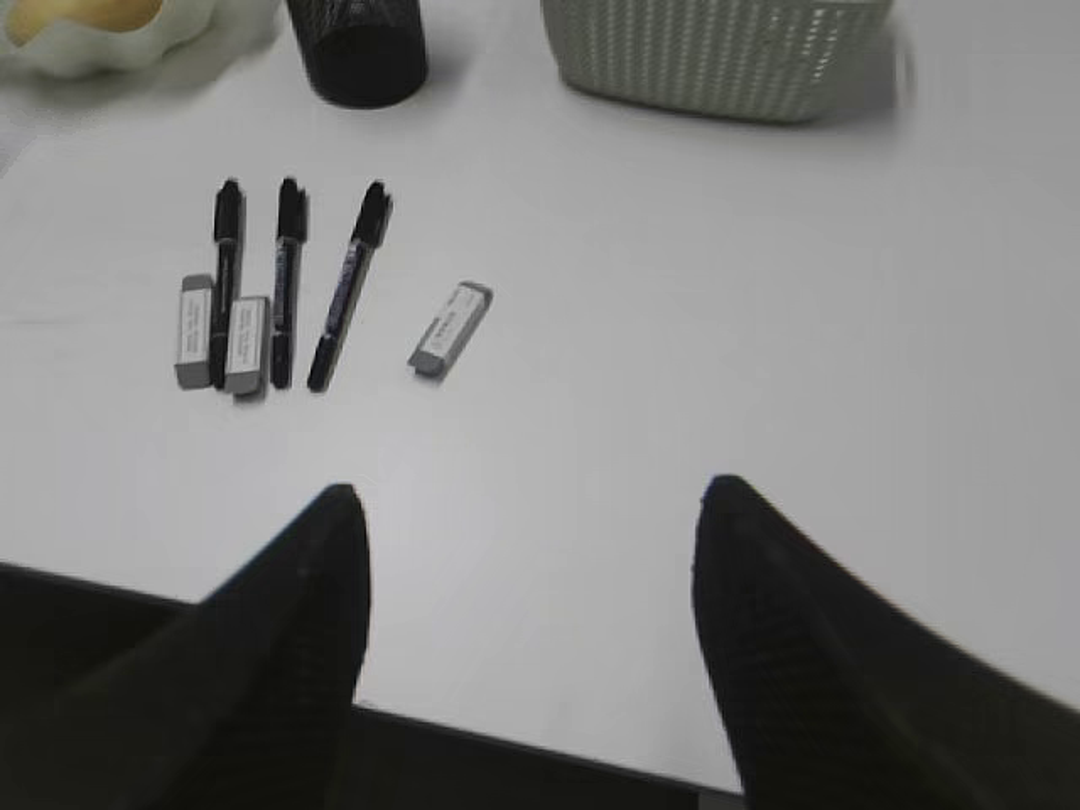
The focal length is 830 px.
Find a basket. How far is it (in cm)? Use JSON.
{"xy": [760, 59], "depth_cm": 45.4}
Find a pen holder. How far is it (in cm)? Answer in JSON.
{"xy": [361, 46], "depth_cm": 47.5}
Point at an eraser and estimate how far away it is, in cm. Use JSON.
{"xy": [196, 294], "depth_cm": 41.7}
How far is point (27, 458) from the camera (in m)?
0.372
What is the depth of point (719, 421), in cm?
37.9
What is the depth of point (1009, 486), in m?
0.360
